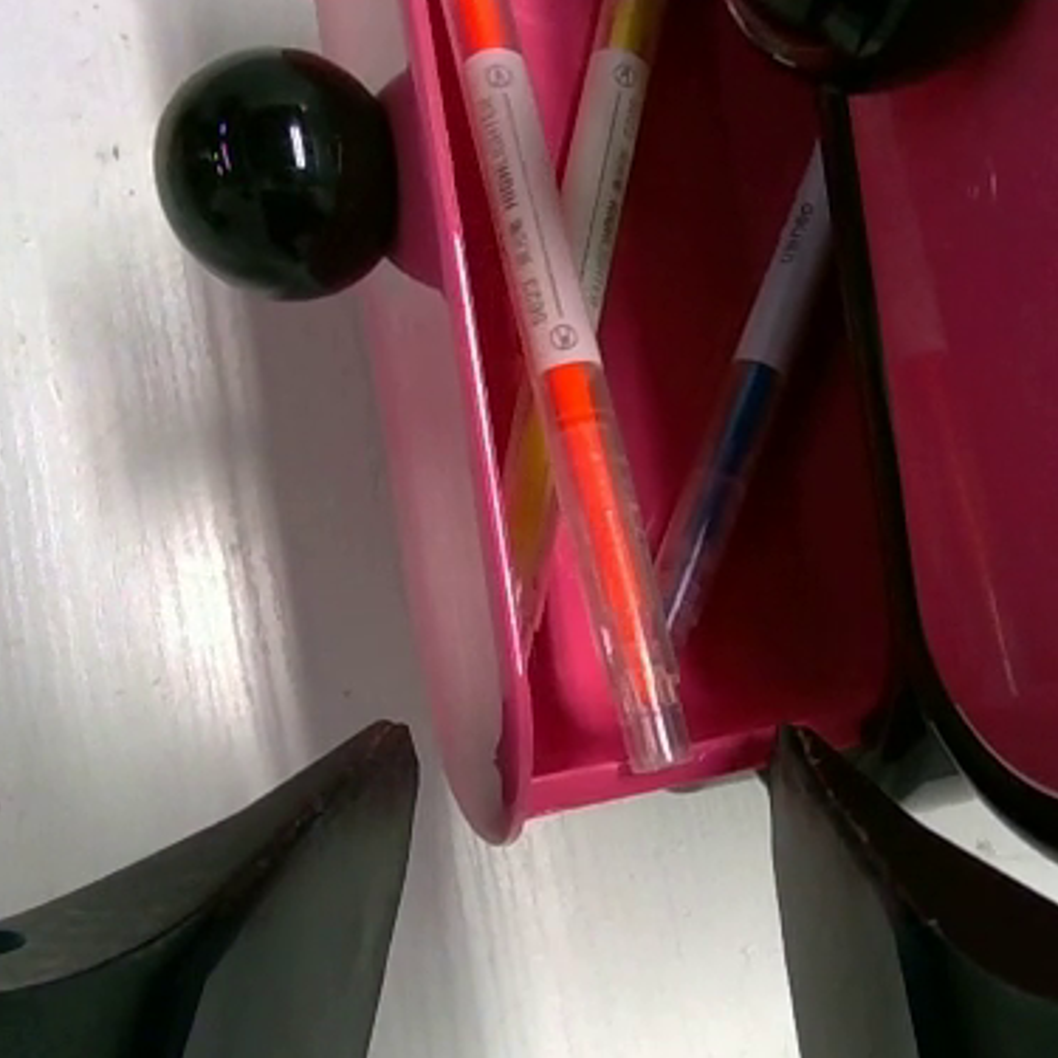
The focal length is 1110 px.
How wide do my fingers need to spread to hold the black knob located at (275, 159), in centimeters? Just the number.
3.0

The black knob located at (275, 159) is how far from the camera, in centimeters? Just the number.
13.2

